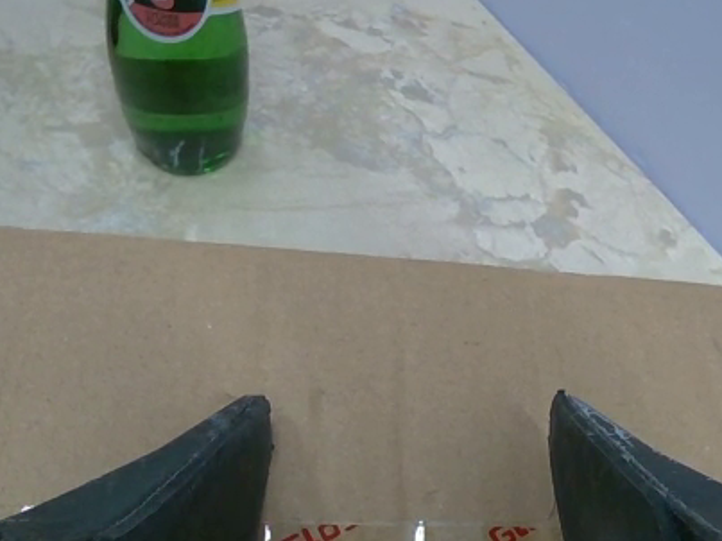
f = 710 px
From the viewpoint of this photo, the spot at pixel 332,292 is 16.8 cm away.
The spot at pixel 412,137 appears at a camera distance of 44.4 cm.
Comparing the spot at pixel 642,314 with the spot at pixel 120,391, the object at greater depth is the spot at pixel 642,314.
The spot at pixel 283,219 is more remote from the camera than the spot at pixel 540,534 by 26.2 cm.
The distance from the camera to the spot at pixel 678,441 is 15.2 cm.
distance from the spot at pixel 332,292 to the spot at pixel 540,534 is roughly 7.1 cm
